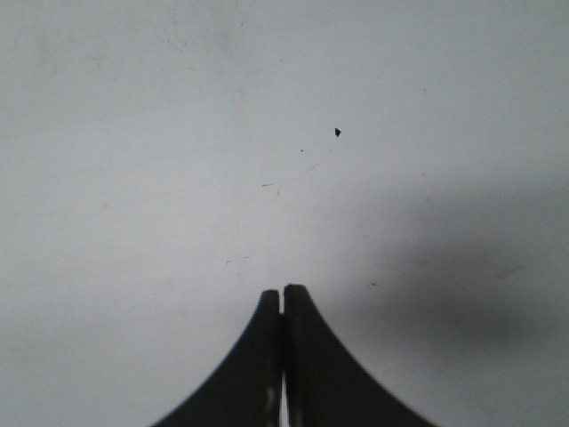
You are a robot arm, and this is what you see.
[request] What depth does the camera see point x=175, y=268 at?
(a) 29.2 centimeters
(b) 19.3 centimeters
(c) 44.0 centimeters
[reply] a
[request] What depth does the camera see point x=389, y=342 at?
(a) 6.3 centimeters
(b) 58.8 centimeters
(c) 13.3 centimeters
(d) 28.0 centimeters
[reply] d
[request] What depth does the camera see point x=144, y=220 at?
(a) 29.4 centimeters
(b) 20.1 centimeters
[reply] a
